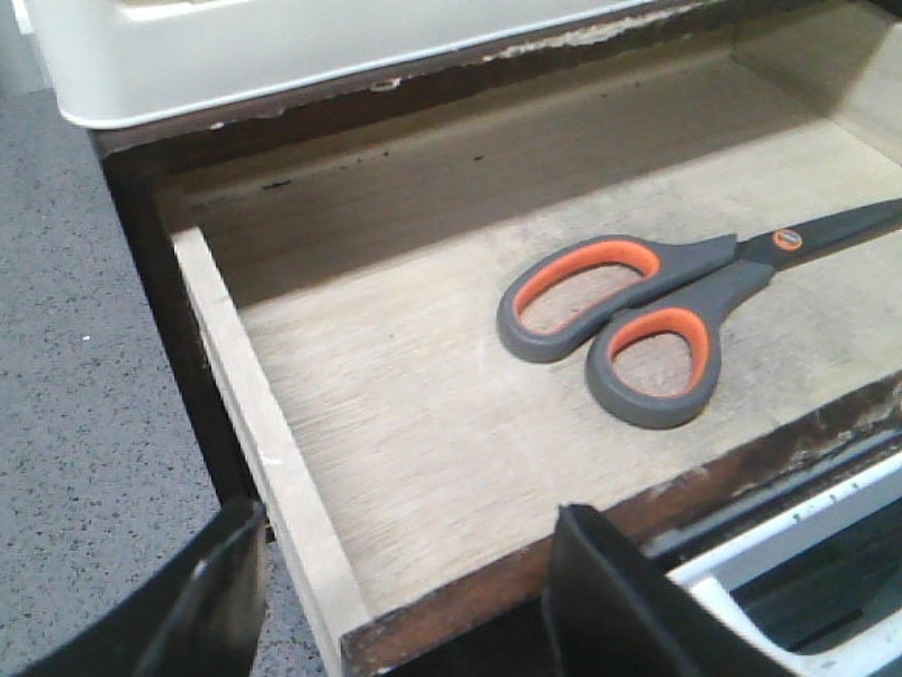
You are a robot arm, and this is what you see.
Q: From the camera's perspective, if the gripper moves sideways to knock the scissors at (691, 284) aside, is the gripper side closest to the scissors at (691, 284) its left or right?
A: Right
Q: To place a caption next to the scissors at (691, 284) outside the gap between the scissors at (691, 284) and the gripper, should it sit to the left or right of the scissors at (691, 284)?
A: Right
